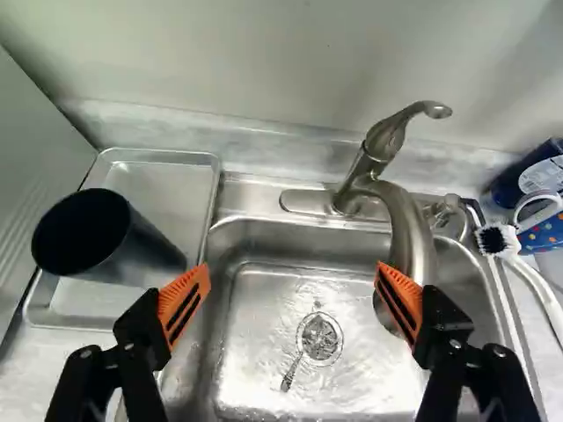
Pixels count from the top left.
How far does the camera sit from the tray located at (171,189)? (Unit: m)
0.403 m.
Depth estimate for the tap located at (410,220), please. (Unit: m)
0.190 m.
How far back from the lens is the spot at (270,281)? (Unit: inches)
21.4 in.
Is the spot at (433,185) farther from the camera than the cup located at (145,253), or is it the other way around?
The spot at (433,185).
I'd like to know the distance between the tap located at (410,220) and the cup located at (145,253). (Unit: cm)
26.9 cm.
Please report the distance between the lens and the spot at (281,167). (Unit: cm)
44.7 cm.
